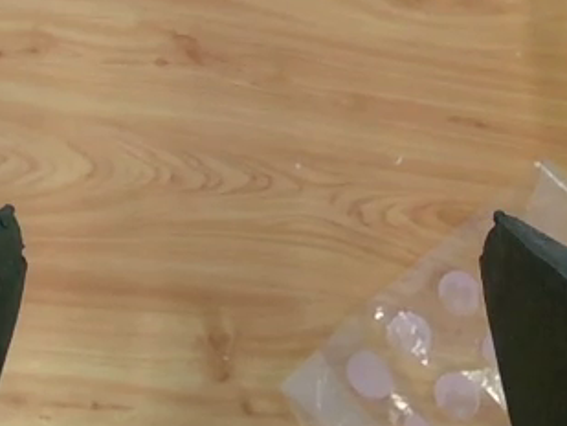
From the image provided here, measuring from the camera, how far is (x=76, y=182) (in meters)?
0.43

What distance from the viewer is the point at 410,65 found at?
1.671 feet

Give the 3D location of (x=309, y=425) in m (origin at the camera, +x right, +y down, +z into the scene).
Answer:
(0.012, 0.105, 0.410)

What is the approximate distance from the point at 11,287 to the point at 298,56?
1.221ft

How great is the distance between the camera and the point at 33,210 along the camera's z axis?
42.2cm

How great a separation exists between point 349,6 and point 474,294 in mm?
200

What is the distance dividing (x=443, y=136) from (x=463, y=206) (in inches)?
1.82

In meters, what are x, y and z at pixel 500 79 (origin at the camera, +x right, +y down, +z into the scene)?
(0.142, -0.088, 0.522)

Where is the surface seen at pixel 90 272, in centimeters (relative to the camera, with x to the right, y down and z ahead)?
(-10.2, 3.1, 41.9)

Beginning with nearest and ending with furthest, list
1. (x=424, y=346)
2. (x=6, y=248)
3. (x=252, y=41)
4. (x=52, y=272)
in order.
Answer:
(x=6, y=248) < (x=52, y=272) < (x=424, y=346) < (x=252, y=41)

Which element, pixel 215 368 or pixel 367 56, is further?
pixel 367 56

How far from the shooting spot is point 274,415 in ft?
1.38

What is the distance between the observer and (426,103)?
1.648 ft

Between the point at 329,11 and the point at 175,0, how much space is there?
0.329 feet

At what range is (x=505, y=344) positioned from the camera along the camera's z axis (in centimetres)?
13.9

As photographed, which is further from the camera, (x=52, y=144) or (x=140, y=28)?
(x=140, y=28)

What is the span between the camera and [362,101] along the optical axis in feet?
1.61

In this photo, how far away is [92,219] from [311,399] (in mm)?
149

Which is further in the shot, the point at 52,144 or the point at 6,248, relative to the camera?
the point at 52,144

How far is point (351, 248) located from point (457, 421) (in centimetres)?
10.8

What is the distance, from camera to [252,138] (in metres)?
0.47

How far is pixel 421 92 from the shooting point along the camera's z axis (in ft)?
1.65

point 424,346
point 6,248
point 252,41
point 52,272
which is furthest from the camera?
point 252,41
